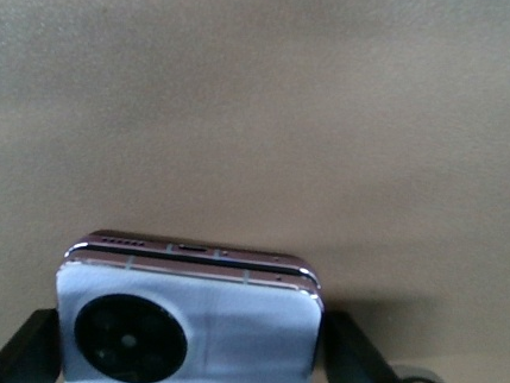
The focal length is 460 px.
Input: Find: distance between gripper tips and the phone. Report lengths in cm. Number only.
Output: 3.7
